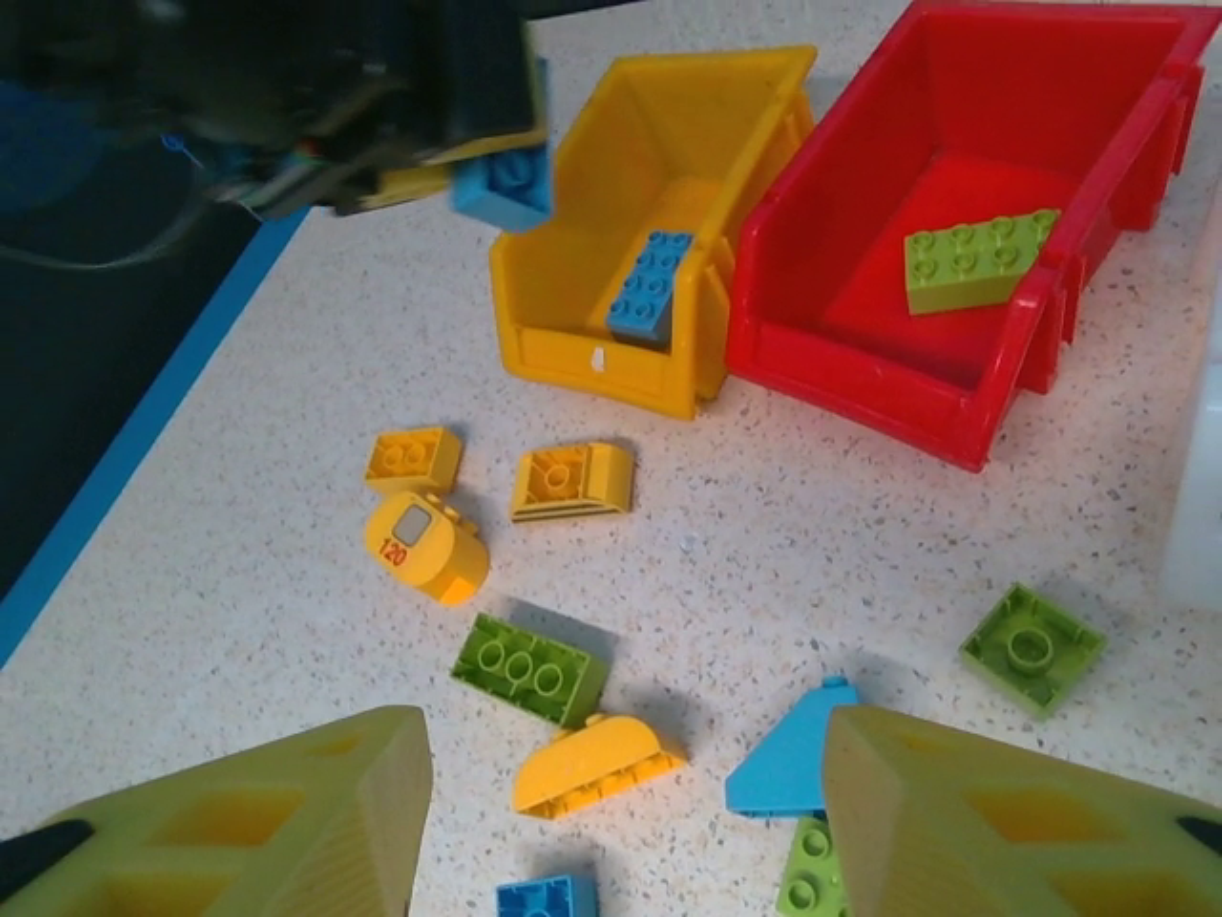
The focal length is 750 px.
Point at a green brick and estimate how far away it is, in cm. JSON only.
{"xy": [529, 667], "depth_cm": 31.8}
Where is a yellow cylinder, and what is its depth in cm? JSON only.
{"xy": [426, 547], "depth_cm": 36.2}
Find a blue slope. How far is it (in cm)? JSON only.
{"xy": [793, 749], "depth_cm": 25.1}
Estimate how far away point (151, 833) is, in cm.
6.3
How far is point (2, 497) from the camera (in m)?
0.565
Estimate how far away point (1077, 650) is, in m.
0.241
